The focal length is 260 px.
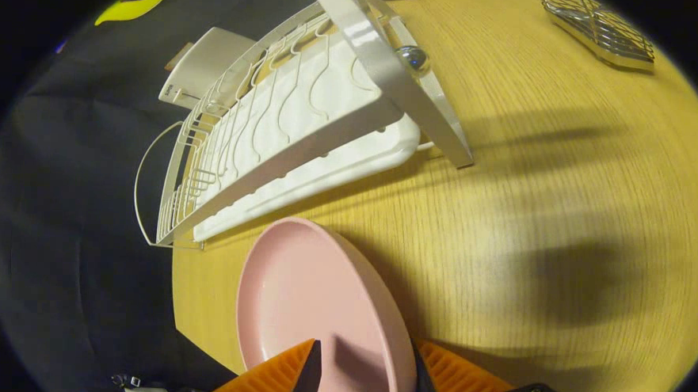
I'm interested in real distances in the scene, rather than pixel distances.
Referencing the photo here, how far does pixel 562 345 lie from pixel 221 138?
0.495 m

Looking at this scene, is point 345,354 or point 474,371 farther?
point 345,354

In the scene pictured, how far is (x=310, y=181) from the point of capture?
18.1 centimetres

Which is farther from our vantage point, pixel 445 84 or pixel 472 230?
pixel 445 84

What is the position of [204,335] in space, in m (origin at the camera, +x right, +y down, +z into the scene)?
(-0.234, 0.234, 0.303)

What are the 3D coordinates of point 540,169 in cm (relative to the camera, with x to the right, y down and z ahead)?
(10.0, -2.1, 11.1)

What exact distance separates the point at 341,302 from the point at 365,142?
0.421 ft

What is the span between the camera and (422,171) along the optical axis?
0.521 ft

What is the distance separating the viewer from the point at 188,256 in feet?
1.374

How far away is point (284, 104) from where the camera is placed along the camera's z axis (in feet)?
0.968

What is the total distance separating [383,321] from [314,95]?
9.95 inches

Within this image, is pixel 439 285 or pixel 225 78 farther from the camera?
pixel 225 78

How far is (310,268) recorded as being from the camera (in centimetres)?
17.5

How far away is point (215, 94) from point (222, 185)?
0.177m

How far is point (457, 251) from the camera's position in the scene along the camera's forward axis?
127mm

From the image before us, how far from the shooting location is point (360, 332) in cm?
13.1

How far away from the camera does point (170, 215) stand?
0.322 metres
